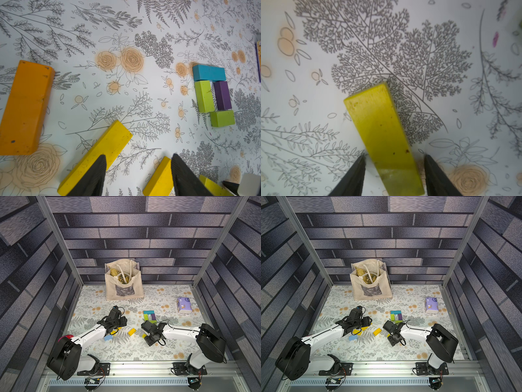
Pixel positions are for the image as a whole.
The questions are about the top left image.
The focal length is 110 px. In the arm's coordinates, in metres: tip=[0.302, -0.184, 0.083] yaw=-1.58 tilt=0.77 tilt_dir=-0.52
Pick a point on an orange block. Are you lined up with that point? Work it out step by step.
Orange block: at (23, 108)
Where the gripper would land if lowered straight down: (119, 146)
Gap right in the image ~ -0.099 m
Gap up in the image ~ 0.042 m
Image right, in the arm's axes = (cos(yaw), sin(yaw)) = (cos(-1.58), sin(-1.58)) = (-0.009, -1.000)
Image up, in the arm's axes = (-sin(yaw), cos(yaw)) = (1.000, -0.009)
Move = gap right * image right + gap up * image up = -0.099 * (-0.009, -1.000) + 0.042 * (1.000, -0.009) = (0.043, 0.099) m
New position = tip + move = (0.302, -0.184) + (0.043, 0.099) = (0.345, -0.085) m
Distance to move = sqrt(0.043**2 + 0.099**2) = 0.108 m
Lined up (within 0.02 m)? 0.108 >= 0.02, so no
